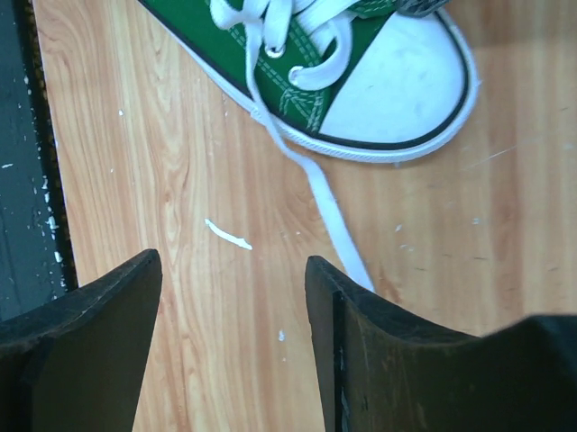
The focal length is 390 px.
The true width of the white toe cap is 5.4 cm.
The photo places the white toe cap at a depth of 19.6 cm.
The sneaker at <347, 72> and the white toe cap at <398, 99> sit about 3.0 cm from each other.
